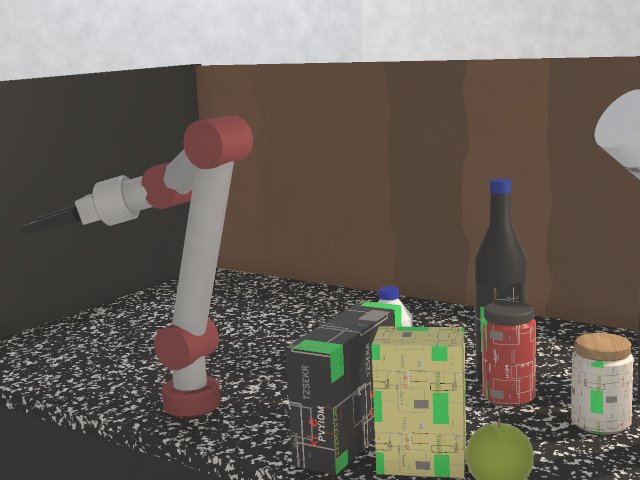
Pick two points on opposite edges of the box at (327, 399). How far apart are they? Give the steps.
True size ≈ 22.7 cm
Opposite edges: (311, 469), (350, 307)
Apparent size = √((350 - 311)² + (469 - 307)²) = 167 px
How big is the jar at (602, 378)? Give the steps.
True size ≈ 12.9 cm
Opposite edges: (601, 433), (603, 333)
Apparent size = √((603 - 601)² + (433 - 333)²) = 100 px
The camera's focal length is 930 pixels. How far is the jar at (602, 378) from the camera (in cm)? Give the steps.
Depth = focal length × true size / apparent size = 930 × 12.9 / 100 = 120.0 cm
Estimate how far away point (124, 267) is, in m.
1.936
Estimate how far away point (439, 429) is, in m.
1.093
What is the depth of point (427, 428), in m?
1.096
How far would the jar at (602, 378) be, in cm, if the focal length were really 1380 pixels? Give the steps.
Depth = focal length × true size / apparent size = 1380 × 12.9 / 100 = 178.0 cm
